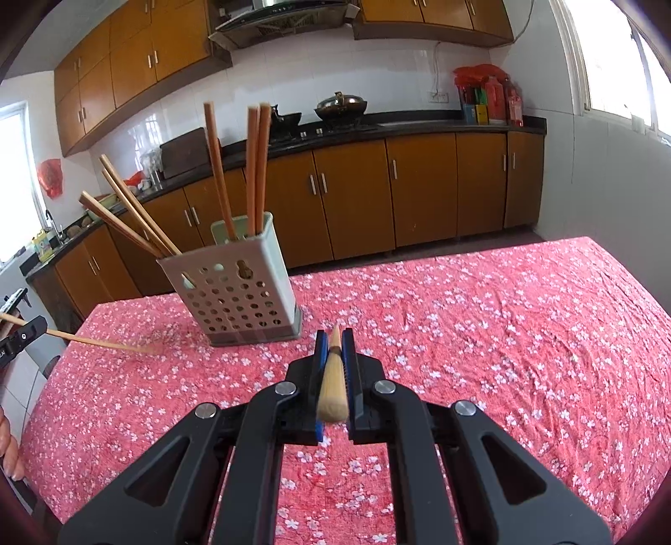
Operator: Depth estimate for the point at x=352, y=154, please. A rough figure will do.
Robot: 124 centimeters from the camera.
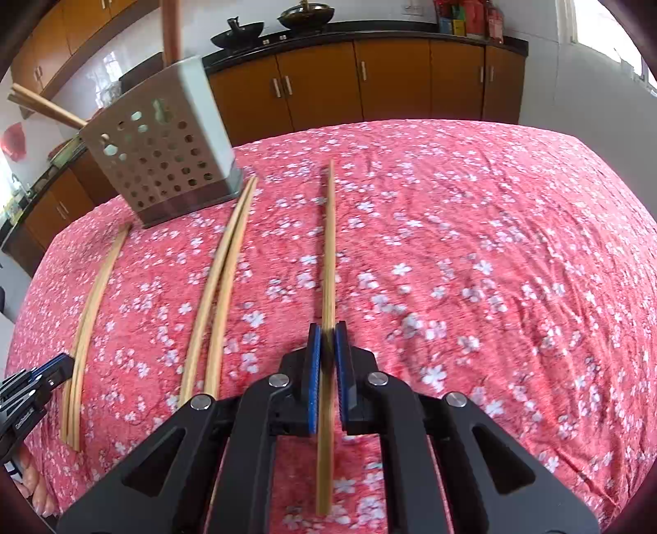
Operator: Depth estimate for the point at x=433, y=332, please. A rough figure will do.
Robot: 12 centimeters from the camera.
